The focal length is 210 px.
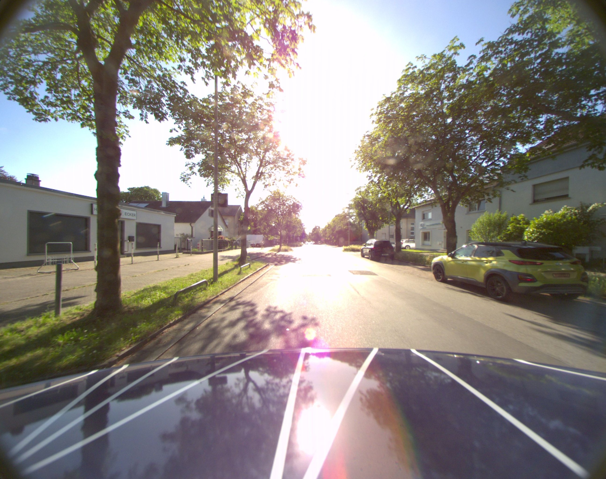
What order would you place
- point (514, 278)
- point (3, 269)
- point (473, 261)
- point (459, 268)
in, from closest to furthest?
point (514, 278) < point (473, 261) < point (459, 268) < point (3, 269)

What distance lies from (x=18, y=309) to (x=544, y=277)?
1191 cm

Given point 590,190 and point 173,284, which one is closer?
point 173,284

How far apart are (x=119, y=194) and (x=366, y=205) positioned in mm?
70198

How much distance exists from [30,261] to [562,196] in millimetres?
29225

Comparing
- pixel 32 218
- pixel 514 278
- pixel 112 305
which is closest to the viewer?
pixel 112 305

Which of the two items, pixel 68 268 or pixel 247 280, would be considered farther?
pixel 68 268

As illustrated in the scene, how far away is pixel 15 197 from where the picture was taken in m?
8.69

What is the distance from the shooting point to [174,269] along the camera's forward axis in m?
10.5

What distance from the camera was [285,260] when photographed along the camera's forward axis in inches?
654

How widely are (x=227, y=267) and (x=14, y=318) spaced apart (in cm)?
748

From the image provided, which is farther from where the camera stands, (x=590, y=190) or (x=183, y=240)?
(x=183, y=240)

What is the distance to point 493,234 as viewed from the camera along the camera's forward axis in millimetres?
16564

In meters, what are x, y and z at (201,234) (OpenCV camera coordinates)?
(-11.59, -0.88, 23.92)

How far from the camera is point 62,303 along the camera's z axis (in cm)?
513

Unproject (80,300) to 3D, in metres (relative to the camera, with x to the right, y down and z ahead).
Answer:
(-5.60, 1.47, 5.32)

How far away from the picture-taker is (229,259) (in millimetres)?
15869

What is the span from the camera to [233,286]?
7.13 meters

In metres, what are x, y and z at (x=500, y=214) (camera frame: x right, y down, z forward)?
(15.64, -2.18, 16.93)

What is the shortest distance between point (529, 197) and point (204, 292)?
22.0m

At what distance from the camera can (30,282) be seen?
6.99 metres

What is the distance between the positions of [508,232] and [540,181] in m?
4.15

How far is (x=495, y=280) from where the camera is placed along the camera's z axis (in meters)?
5.95
